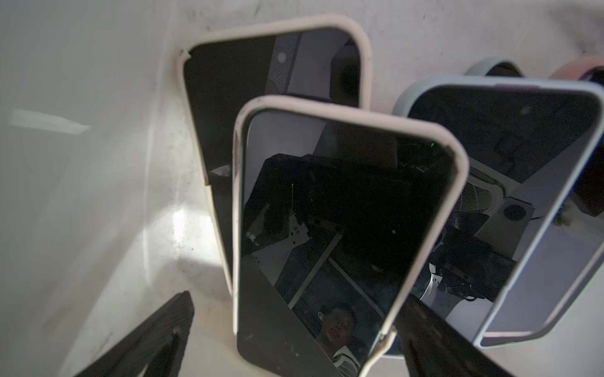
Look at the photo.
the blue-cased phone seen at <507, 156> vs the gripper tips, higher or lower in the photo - higher
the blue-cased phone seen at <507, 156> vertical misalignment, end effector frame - 2.4 inches up
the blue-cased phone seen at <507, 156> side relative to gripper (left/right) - right
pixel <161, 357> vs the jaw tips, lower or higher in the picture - lower
